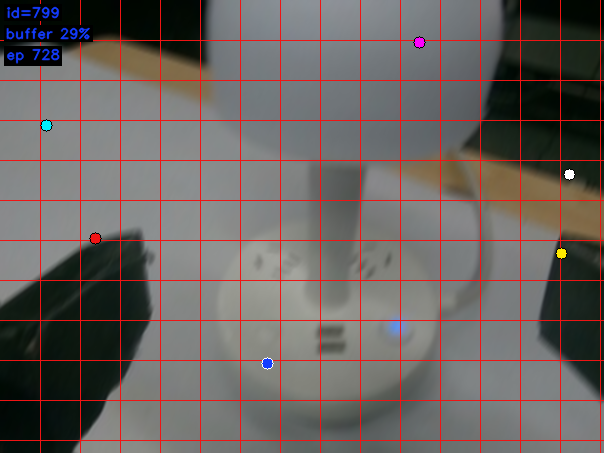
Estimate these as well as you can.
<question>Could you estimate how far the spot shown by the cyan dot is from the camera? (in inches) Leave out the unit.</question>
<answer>15.1</answer>
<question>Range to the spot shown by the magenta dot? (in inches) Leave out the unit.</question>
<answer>3.9</answer>
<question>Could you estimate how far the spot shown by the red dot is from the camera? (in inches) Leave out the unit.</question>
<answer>11.1</answer>
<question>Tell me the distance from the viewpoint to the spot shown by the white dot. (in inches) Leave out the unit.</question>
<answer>57.8</answer>
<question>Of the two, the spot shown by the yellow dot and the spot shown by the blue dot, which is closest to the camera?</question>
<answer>spot shown by the yellow dot</answer>
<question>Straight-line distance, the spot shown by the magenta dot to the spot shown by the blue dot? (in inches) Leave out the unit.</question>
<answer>5.8</answer>
